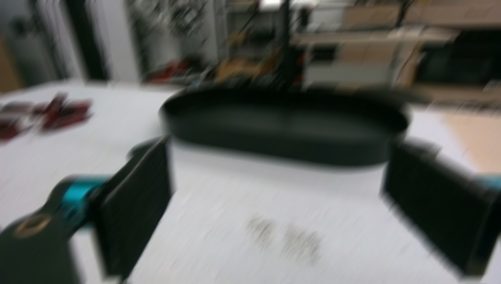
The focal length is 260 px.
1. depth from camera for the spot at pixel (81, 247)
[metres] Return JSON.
{"answer_m": 0.170}
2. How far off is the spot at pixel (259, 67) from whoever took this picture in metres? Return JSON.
{"answer_m": 2.519}
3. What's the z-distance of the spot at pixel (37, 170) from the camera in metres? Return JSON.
{"answer_m": 0.254}
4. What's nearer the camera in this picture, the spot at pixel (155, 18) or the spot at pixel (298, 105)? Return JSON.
{"answer": "spot at pixel (298, 105)"}
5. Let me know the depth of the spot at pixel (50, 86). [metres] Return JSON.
{"answer_m": 0.592}
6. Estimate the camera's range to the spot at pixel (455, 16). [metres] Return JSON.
{"answer_m": 1.905}
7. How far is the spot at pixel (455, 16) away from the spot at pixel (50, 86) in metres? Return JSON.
{"answer_m": 2.531}
